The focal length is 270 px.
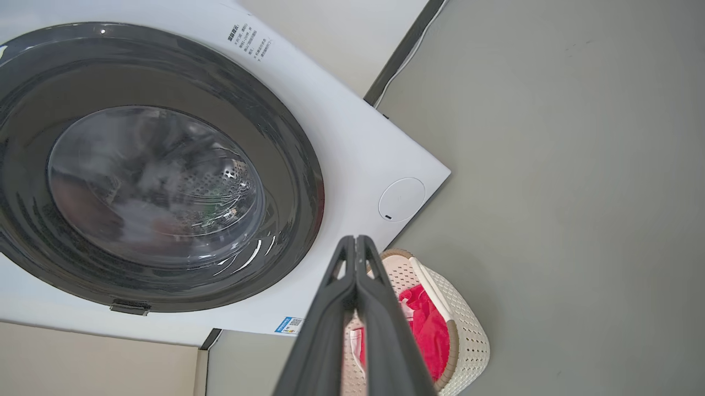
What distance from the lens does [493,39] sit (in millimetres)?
620

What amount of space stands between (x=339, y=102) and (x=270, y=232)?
25.5 cm

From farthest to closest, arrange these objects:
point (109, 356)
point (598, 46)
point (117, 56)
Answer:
point (109, 356), point (598, 46), point (117, 56)

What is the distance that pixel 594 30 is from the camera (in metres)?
0.43

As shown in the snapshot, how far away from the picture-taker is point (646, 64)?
1.158 feet

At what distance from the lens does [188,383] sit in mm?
1314

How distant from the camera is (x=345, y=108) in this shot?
17.97 inches

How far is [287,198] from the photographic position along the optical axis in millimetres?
459

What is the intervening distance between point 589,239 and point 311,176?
40.8cm

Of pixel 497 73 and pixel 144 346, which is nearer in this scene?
pixel 497 73

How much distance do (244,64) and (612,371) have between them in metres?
0.60

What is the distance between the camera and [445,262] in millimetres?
545

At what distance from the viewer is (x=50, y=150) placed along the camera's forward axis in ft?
1.09

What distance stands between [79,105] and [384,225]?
52.2 cm

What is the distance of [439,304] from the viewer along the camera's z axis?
1.152 feet

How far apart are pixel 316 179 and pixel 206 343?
1.37 m

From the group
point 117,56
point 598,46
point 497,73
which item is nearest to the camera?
point 117,56

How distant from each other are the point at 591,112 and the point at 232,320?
31.00 inches

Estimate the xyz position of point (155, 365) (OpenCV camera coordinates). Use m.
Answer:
(-0.914, 0.680, 1.235)

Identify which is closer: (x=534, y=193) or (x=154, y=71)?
(x=154, y=71)

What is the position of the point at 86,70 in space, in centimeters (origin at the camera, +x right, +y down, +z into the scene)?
(-29.1, -16.4, 28.5)

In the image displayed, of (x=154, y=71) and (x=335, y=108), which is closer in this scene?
(x=154, y=71)

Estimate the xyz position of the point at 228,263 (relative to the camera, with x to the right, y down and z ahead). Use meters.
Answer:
(-0.241, 0.085, 0.529)
